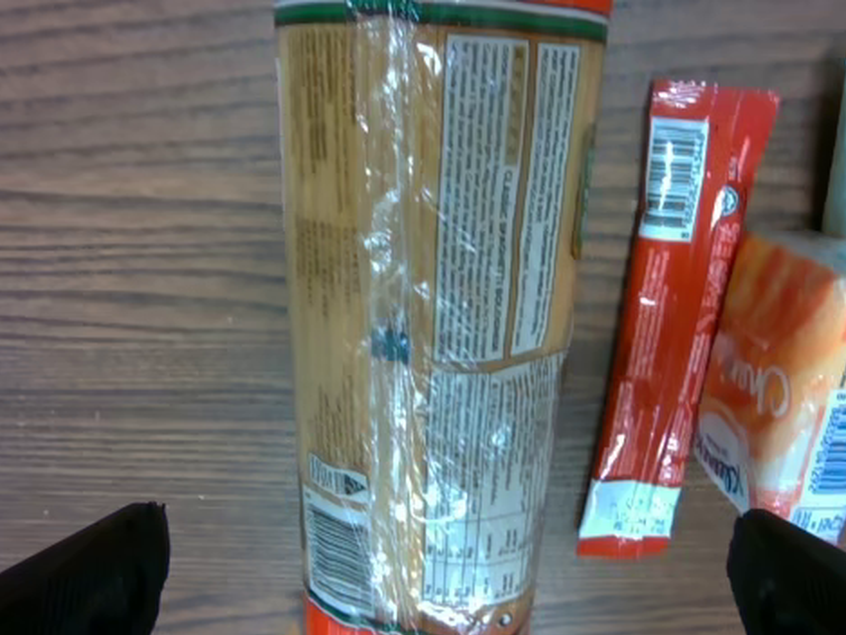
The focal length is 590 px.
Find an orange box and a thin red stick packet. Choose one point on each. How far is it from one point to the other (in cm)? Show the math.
Orange box: at (825, 309), depth ≈ 12.9 cm
Thin red stick packet: at (713, 119), depth ≈ 15.6 cm
Gap in the image plane ≈ 5.3 cm
Depth gap = 15.6 − 12.9 = 2.7 cm
Distance = √(gap in the image plane² + depth gap²) = √(5.3² + 2.7²) = 5.9 cm
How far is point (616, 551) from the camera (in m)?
0.207
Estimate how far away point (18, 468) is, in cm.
20.8
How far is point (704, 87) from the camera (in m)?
0.155
